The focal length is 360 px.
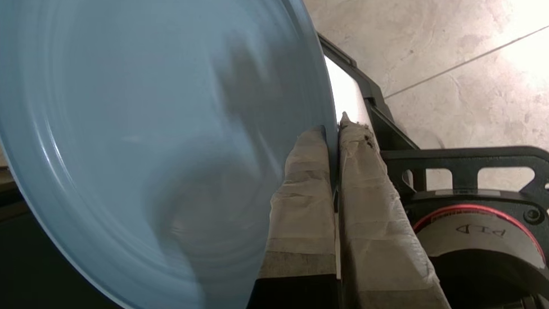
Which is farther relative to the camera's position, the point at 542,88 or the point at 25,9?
the point at 542,88

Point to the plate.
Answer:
(133, 135)

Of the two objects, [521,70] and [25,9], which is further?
[521,70]

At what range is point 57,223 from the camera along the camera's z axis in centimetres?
21.4

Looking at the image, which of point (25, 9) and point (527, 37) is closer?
point (25, 9)

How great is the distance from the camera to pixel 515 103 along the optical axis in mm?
594

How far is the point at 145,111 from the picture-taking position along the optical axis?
0.687 ft

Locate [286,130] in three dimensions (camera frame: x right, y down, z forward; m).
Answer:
(0.006, -0.011, 0.167)

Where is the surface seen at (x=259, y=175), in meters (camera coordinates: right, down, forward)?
(-0.007, 0.011, 0.187)

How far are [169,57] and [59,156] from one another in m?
0.091

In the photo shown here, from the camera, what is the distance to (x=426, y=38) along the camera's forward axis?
62.7 centimetres

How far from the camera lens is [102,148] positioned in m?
0.220

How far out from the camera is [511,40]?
22.54 inches

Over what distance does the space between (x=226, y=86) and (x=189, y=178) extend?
0.061 m

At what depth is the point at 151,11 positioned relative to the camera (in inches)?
7.17

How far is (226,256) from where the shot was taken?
0.668 ft

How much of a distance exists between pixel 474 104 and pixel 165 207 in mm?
597

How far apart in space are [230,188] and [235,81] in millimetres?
58

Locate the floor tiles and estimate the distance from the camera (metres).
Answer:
(476, 17), 0.585 metres
